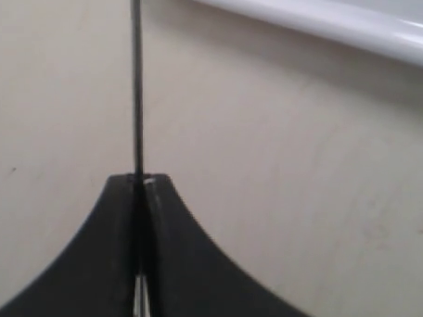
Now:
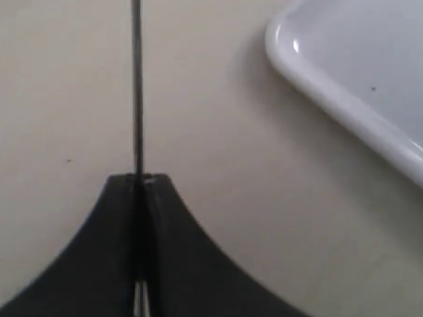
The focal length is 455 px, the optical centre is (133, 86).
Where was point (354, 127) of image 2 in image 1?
[257, 12]
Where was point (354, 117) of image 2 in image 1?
[254, 2]
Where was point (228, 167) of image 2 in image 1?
[158, 104]
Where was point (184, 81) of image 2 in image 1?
[93, 41]
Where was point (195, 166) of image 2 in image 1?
[128, 117]
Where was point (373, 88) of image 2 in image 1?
out of view
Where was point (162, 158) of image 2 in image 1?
[97, 123]
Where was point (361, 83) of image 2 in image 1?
out of view
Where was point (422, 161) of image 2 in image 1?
[332, 15]
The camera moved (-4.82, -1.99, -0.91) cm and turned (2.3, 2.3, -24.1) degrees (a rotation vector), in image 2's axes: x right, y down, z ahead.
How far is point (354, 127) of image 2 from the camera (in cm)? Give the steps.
In image 1: (257, 12)
Lens distortion: small
Corrected for the turn = (257, 12) rotated by (-2.3, -2.3, 24.1) degrees = (253, 83)
Disparity in x = 253 − 354 = -101 px
Pixels from centre = 253 − 133 = 120 px
Depth = (focal length × move right − pixels from centre × move ahead) / disparity = (455 × (-4.82) − 120 × (-0.91)) / (-101) = (-2193.1 − (-109.2)) / (-101) = -2083.9 / (-101) = 20.6 cm
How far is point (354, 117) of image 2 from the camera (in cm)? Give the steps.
In image 1: (254, 2)
Lens distortion: small
Corrected for the turn = (254, 2) rotated by (-2.3, -2.3, 24.1) degrees = (254, 73)
Disparity in x = 254 − 354 = -100 px
Pixels from centre = 254 − 133 = 121 px
Depth = (focal length × move right − pixels from centre × move ahead) / disparity = (455 × (-4.82) − 121 × (-0.91)) / (-100) = (-2193.1 − (-110.11)) / (-100) = -2082.99 / (-100) = 20.8 cm
